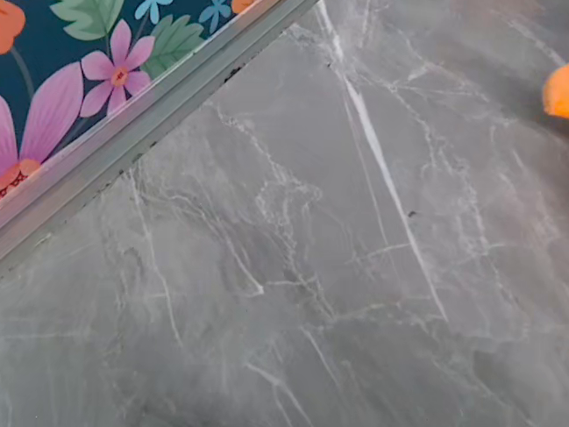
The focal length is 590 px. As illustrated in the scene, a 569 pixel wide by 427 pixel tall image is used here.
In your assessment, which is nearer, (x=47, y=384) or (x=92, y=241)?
(x=47, y=384)

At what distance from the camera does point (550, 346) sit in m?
0.225

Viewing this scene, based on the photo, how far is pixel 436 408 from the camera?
8.28 inches

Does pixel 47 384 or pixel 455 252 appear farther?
pixel 455 252

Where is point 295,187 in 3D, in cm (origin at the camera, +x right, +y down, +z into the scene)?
(0.4, -1.3, 26.8)

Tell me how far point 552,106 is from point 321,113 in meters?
0.105

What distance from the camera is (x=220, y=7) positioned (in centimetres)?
38.8

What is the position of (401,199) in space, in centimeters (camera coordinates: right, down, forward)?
(5.0, -0.7, 26.4)

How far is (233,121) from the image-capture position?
29.5cm

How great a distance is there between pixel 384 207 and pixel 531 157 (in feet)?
0.256

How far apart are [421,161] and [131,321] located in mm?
146

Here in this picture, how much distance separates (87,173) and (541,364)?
202 mm

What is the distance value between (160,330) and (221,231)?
0.049 meters

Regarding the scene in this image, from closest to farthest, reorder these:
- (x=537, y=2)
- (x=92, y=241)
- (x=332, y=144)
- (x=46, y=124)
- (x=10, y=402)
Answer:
1. (x=10, y=402)
2. (x=92, y=241)
3. (x=332, y=144)
4. (x=46, y=124)
5. (x=537, y=2)

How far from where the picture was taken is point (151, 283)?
0.235 m

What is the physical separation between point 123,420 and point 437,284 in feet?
0.410

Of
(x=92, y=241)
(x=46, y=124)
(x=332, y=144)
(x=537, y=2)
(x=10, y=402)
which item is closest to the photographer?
(x=10, y=402)

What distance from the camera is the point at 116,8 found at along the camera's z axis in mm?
316

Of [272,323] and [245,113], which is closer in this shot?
[272,323]

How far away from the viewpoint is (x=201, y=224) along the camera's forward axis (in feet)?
0.832

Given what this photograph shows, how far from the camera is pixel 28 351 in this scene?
0.707ft

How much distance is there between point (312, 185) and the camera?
0.268 meters

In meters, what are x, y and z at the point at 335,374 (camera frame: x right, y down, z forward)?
(0.016, 0.051, 0.215)
